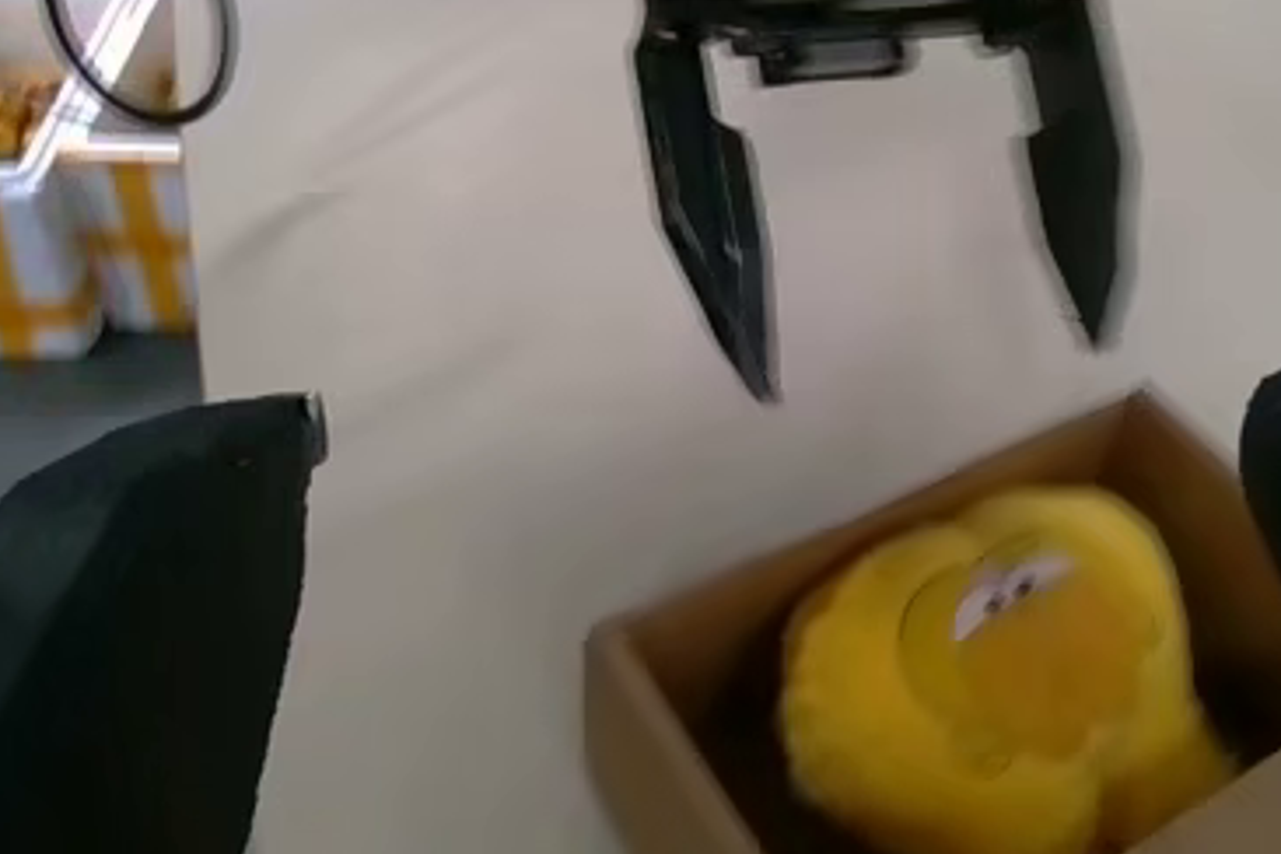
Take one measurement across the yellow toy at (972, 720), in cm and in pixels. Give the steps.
Physical size ~ 8.0 cm
Edges: (803, 792), (1184, 631)
Size in the image = sqrt((1184 - 803)**2 + (792 - 631)**2) = 414 px
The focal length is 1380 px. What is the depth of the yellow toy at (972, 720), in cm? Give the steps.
Depth = focal length * physical size / size in the image = 1380 * 8.0 / 414 = 26.7 cm
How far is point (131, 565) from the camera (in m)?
0.07
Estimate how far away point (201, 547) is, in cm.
7.7
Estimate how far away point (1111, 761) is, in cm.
24.6
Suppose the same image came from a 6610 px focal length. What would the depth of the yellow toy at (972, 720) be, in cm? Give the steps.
Depth = focal length * physical size / size in the image = 6610 * 8.0 / 414 = 127.7 cm
